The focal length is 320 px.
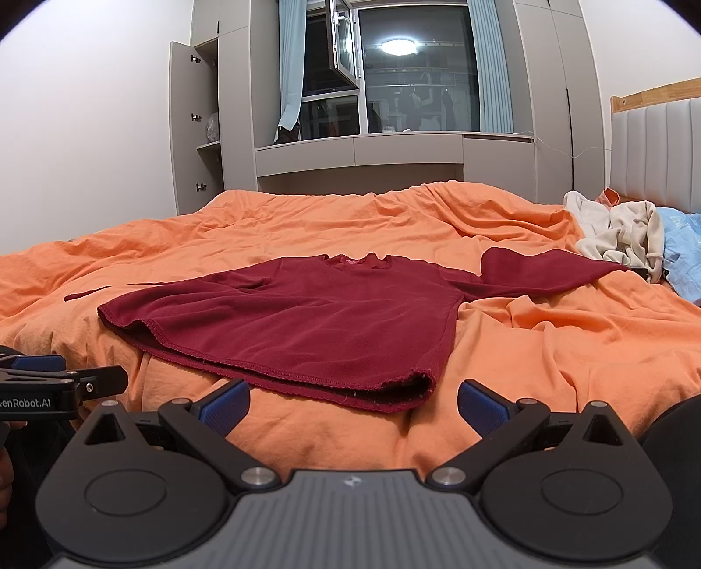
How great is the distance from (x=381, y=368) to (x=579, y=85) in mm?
2347

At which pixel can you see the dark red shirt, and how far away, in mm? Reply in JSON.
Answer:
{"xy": [306, 315], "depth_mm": 334}

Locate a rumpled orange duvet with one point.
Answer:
[306, 228]

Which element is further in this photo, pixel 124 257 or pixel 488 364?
pixel 124 257

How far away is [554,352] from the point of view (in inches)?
10.08

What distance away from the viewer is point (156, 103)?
1.586 metres

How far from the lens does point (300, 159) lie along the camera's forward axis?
1.961 metres

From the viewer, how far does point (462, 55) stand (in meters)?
2.151

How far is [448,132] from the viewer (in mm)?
1722

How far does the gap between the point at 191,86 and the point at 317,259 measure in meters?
2.289

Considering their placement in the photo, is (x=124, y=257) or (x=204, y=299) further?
(x=124, y=257)

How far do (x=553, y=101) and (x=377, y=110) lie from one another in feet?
4.967

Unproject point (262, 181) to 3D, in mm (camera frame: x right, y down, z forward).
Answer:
(-643, -854, 2105)

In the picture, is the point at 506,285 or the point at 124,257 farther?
the point at 124,257

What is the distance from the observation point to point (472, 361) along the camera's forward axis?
0.856ft

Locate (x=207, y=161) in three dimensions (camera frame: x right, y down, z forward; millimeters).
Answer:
(-1164, -1124, 2219)

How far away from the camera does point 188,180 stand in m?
2.056

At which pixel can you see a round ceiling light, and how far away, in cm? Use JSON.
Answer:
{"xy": [398, 47], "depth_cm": 221.0}

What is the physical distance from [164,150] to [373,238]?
6.016 feet

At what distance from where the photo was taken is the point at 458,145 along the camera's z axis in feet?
5.693
